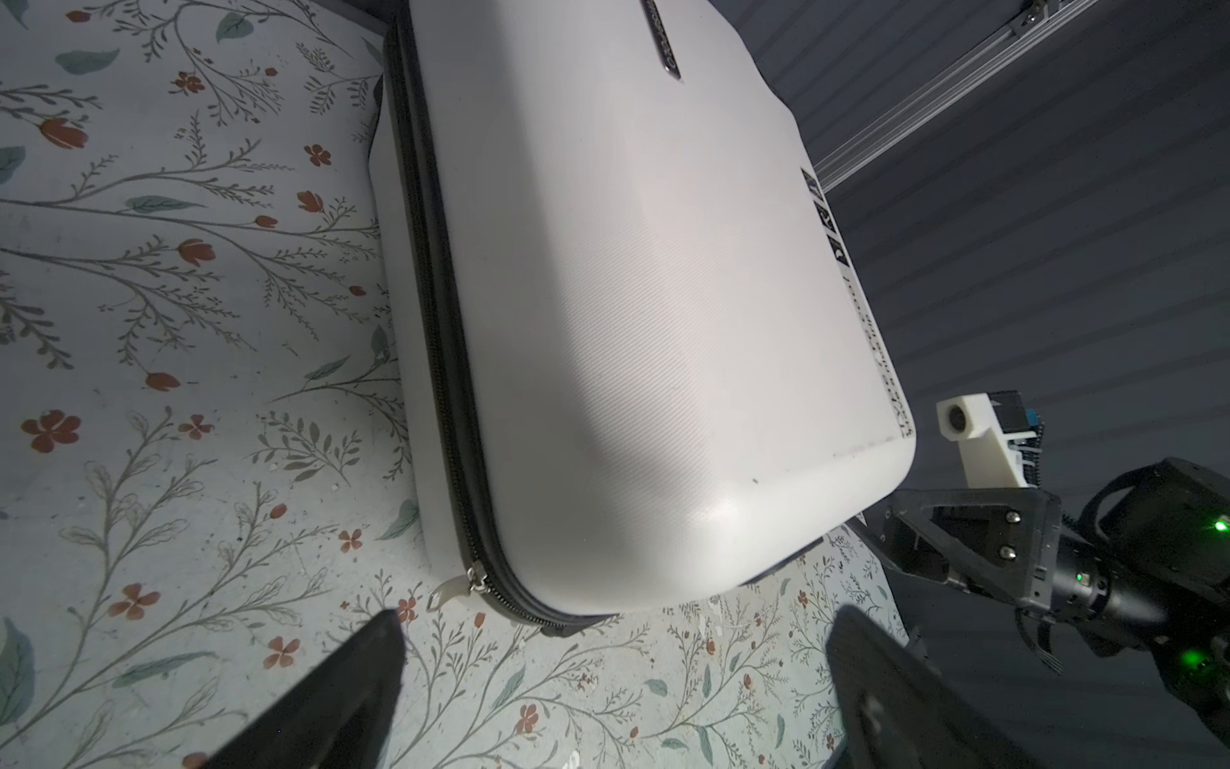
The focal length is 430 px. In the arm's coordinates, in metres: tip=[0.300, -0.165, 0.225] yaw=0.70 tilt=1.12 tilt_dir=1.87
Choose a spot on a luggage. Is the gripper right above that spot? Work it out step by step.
Luggage: pixel (685, 436)
Spot straight below the gripper: (370, 642)
Offset right in the image ≈ 0.020 m
Offset up in the image ≈ 0.046 m
Image right, in the arm's axes = (cos(yaw), sin(yaw)) = (cos(0.70), sin(0.70)) = (0.765, 0.644)
Image up, in the arm's axes = (-sin(yaw), cos(yaw)) = (-0.644, 0.765)
Move = offset right * image right + offset up * image up = 0.020 * (0.765, 0.644) + 0.046 * (-0.644, 0.765) = (-0.014, 0.048) m
New position = tip + move = (0.300, -0.165) + (-0.014, 0.048) = (0.286, -0.117) m
Length of the move = sqrt((-0.014)^2 + 0.048^2) = 0.050 m
Lined up (within 0.02 m)? 0.050 >= 0.02, so no
